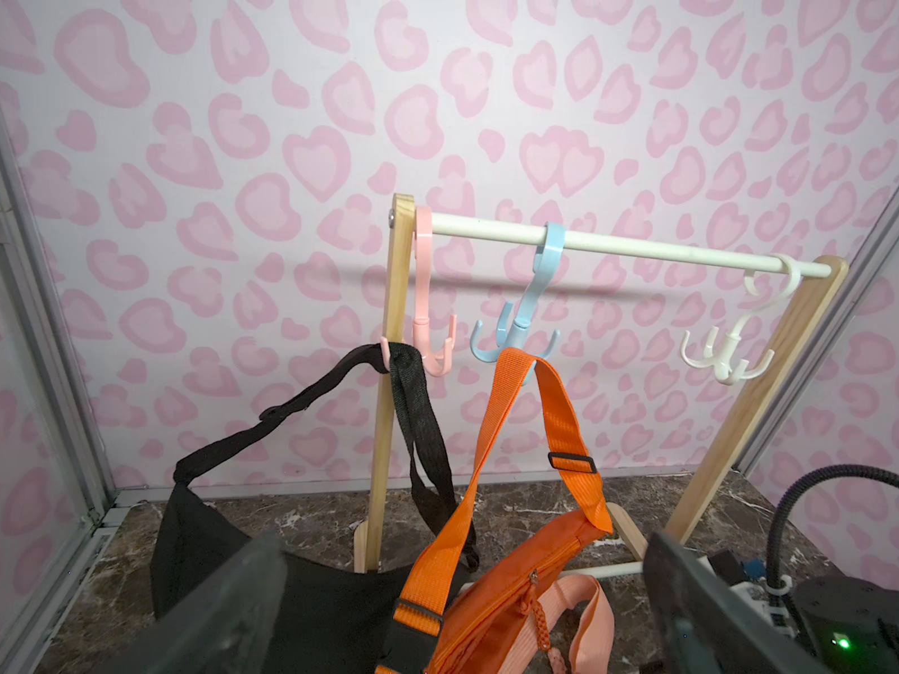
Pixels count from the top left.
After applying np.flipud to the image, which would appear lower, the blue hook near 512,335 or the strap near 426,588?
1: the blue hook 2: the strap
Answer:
1: the blue hook
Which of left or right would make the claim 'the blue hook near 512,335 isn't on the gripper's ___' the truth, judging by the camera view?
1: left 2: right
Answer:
1: left
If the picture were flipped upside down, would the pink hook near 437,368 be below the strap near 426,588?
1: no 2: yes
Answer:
2: yes
